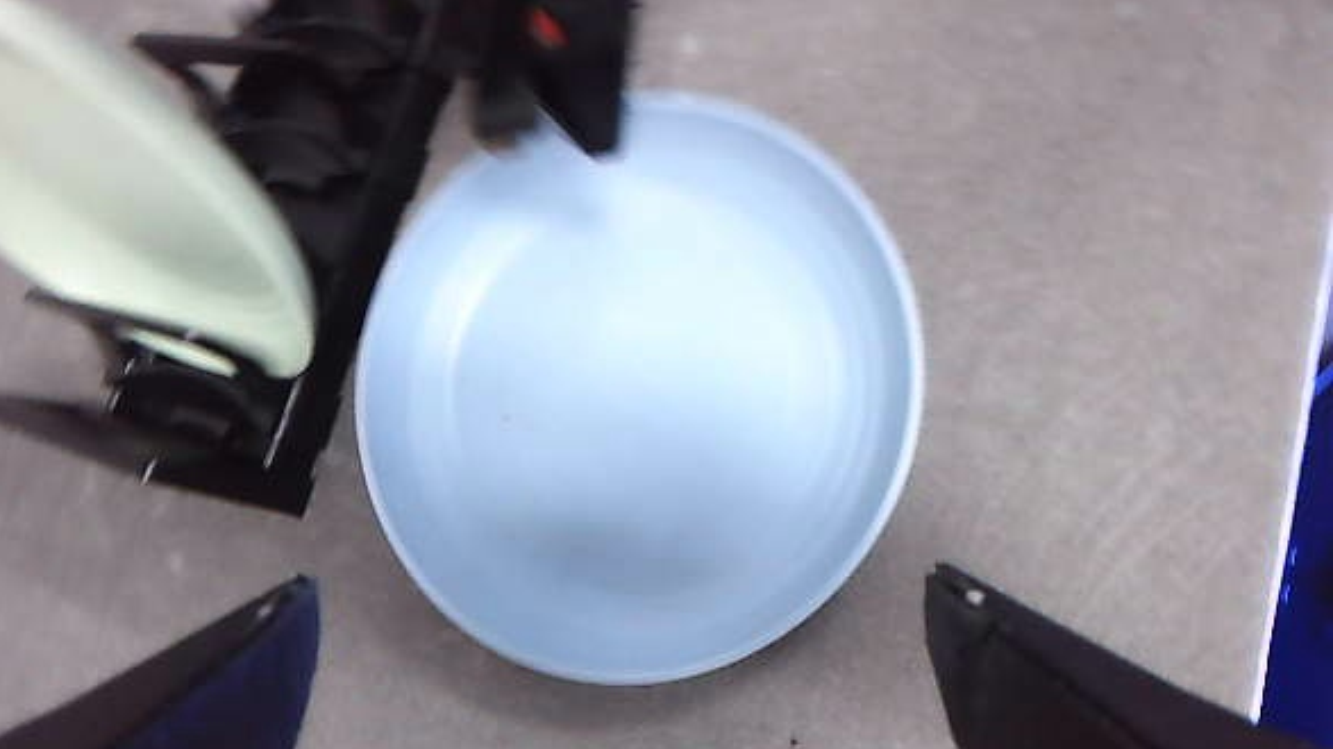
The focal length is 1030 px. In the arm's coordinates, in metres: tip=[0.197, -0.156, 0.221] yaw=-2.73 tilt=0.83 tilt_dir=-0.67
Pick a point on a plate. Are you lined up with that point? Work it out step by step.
Plate: at (639, 396)
Where the gripper would land, going straight down: (947, 700)
Error right in the image ≈ -0.093 m
Error up in the image ≈ 0.108 m
Image right, in the arm's axes = (cos(yaw), sin(yaw)) = (cos(-2.73), sin(-2.73)) = (-0.916, -0.400)
Image up, in the arm's axes = (-sin(yaw), cos(yaw)) = (0.400, -0.916)
Move = error right × image right + error up × image up = -0.093 × (-0.916, -0.400) + 0.108 × (0.400, -0.916) = (0.128, -0.062) m
Goal = tip + move = (0.197, -0.156) + (0.128, -0.062) = (0.325, -0.218) m
Length of the move = √(0.128² + (-0.062)²) = 0.142 m
Lined up (within 0.02 m)? 0.142 ≥ 0.02, so no
